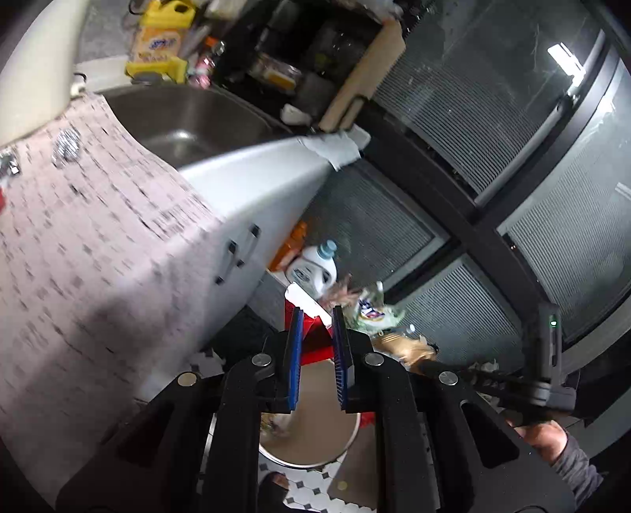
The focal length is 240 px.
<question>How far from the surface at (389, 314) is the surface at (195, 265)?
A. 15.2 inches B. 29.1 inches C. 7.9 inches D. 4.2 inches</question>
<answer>B</answer>
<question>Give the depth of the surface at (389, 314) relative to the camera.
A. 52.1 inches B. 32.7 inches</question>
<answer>B</answer>
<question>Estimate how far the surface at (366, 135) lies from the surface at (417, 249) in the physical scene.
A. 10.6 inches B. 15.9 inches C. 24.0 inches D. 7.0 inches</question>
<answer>B</answer>
